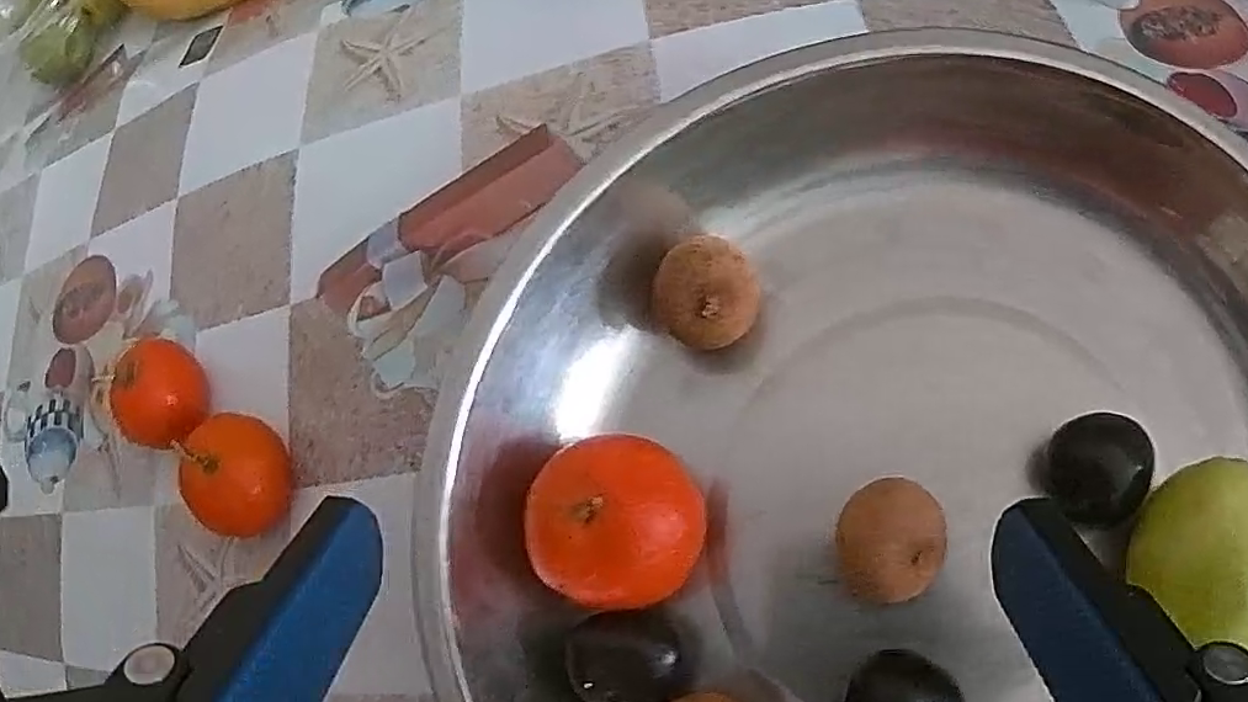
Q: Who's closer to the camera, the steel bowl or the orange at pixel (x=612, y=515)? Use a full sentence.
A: For the steel bowl versus the orange at pixel (x=612, y=515), closer to the camera is the orange.
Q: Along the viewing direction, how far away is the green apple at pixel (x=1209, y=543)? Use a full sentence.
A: From where the picture was taken, the green apple at pixel (x=1209, y=543) is about 11.8 cm away.
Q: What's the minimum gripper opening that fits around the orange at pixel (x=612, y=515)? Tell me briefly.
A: The orange at pixel (x=612, y=515) is approximately 3.9 cm in width.
